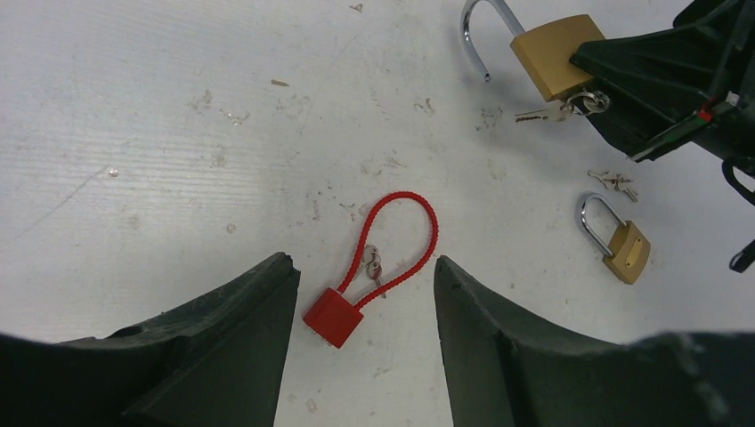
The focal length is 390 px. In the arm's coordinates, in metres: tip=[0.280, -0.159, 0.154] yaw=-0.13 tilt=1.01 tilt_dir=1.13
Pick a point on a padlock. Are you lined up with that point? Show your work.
Padlock: pixel (628, 249)
Spot straight below the gripper: (284, 249)
Gap right in the picture ≈ 0.367 m
Gap up in the picture ≈ -0.002 m
Picture right, in the arm's axes = (cos(yaw), sin(yaw)) = (cos(-0.13), sin(-0.13)) = (0.992, -0.130)
Picture up, in the arm's axes = (-sin(yaw), cos(yaw)) = (0.130, 0.992)
Move = gap right × picture right + gap up × picture up = 0.367 × (0.992, -0.130) + (-0.002) × (0.130, 0.992) = (0.364, -0.050) m
Goal = tip + move = (0.280, -0.159) + (0.364, -0.050) = (0.644, -0.209) m
Length of the move = √(0.364² + (-0.050)²) = 0.367 m
Lined up (within 0.02 m)? 0.367 ≥ 0.02, so no
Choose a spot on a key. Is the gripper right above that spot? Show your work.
Key: pixel (559, 110)
Spot straight below the gripper: (284, 249)
Gap right in the picture ≈ 0.193 m
Gap up in the picture ≈ 0.108 m
Picture right, in the arm's axes = (cos(yaw), sin(yaw)) = (cos(-0.13), sin(-0.13)) = (0.992, -0.130)
Picture up, in the arm's axes = (-sin(yaw), cos(yaw)) = (0.130, 0.992)
Move = gap right × picture right + gap up × picture up = 0.193 × (0.992, -0.130) + 0.108 × (0.130, 0.992) = (0.205, 0.082) m
Goal = tip + move = (0.280, -0.159) + (0.205, 0.082) = (0.485, -0.077) m
Length of the move = √(0.205² + 0.082²) = 0.221 m
Lined up (within 0.02 m)? 0.221 ≥ 0.02, so no
